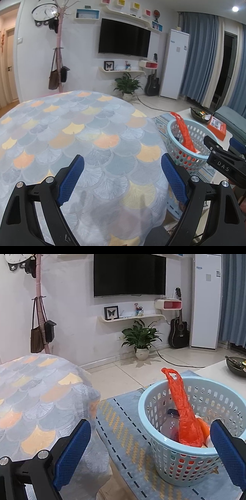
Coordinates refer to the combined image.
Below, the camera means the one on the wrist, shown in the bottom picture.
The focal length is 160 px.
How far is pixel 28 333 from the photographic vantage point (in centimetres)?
151.6

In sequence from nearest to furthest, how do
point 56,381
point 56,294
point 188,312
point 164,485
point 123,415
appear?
point 56,381, point 164,485, point 123,415, point 56,294, point 188,312

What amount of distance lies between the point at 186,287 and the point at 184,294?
144 mm

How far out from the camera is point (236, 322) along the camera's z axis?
199.1cm

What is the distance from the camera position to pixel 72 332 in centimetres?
178.3

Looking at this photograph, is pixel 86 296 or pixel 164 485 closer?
pixel 164 485

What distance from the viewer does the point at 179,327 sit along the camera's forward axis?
239.6cm

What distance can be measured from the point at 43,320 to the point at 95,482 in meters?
1.564

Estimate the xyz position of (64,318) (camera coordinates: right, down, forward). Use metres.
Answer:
(-0.700, -0.663, 1.668)

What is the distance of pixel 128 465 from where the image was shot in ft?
1.525

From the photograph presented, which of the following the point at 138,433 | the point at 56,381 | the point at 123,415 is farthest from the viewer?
the point at 123,415

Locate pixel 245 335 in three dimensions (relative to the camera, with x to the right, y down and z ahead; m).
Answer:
(1.931, -0.697, 1.929)

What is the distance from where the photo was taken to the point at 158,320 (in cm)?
226.5

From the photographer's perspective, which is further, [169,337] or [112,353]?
[169,337]

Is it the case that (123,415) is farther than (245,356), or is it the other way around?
(245,356)

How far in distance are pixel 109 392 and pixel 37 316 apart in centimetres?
107.3

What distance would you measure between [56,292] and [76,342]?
0.673 m

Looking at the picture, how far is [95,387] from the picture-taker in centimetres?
167.5

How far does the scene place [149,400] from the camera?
382mm

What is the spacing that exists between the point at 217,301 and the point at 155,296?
0.984 metres

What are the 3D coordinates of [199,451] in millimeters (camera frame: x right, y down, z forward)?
(118, 121, 212)

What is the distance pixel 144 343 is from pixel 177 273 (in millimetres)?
1357

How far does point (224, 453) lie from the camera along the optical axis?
0.235 feet
